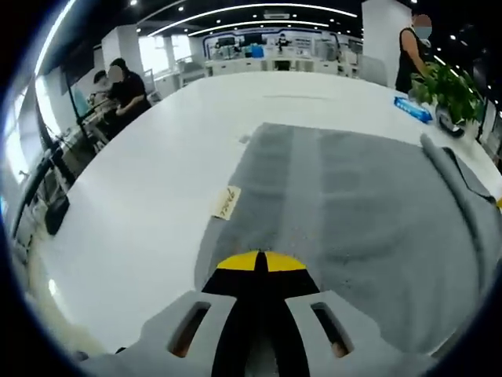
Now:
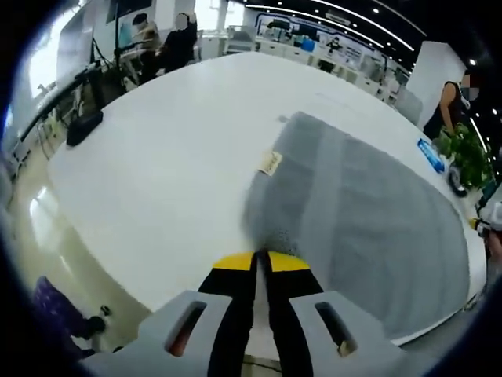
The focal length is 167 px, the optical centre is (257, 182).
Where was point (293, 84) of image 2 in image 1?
[245, 96]
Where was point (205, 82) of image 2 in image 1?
[155, 129]
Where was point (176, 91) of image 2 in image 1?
[128, 150]
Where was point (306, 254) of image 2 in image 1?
hidden
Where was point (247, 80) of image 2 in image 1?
[195, 111]
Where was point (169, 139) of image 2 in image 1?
[123, 210]
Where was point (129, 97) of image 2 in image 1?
[90, 169]
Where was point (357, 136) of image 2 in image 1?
[326, 125]
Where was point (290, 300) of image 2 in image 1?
on the gripper
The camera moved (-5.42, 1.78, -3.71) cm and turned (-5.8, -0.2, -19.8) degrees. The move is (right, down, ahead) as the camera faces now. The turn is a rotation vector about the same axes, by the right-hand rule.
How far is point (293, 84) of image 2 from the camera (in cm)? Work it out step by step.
In image 1: (245, 96)
Lens distortion: too large to triangulate
Estimated depth ≈ 45.1 cm
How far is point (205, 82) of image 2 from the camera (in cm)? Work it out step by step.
In image 1: (155, 129)
Lens distortion: too large to triangulate
Estimated depth ≈ 36.4 cm
